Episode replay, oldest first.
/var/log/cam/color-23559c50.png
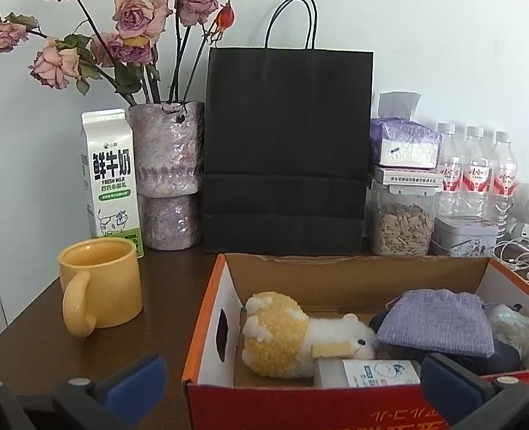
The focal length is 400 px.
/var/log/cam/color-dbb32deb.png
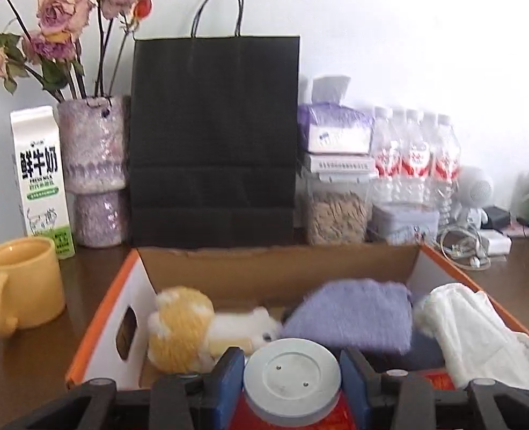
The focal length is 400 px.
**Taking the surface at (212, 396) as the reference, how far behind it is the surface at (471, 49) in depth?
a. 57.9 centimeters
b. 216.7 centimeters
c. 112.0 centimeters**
a.

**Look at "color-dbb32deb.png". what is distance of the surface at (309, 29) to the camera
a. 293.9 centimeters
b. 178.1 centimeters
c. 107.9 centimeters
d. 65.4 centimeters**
d.

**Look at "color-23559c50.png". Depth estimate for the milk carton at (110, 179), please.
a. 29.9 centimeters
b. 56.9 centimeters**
b.

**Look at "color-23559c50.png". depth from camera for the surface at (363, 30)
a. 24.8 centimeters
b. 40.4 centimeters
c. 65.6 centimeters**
c.

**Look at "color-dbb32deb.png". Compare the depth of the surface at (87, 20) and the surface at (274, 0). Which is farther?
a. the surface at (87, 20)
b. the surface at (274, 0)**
b.

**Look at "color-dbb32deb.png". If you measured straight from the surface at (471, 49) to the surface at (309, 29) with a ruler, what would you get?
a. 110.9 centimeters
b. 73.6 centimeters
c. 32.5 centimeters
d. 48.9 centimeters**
c.

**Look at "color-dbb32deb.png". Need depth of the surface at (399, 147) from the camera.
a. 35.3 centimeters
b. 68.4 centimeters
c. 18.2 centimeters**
b.

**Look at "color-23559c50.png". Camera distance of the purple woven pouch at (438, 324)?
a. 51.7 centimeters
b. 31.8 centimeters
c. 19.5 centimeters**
b.

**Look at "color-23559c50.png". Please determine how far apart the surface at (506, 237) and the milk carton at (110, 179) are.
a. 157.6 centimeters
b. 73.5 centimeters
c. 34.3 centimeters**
b.

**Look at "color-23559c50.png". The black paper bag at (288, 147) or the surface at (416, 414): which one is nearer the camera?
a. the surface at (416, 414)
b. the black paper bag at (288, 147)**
a.

